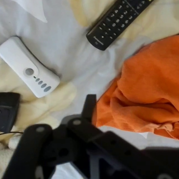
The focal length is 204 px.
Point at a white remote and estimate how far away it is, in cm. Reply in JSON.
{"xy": [28, 66], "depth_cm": 39.8}
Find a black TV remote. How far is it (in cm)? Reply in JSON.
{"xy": [126, 14], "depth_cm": 38.7}
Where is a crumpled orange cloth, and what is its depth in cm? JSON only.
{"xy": [165, 73], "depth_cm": 41.1}
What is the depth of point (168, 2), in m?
0.40
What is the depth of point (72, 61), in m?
0.43
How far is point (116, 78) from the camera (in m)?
0.46
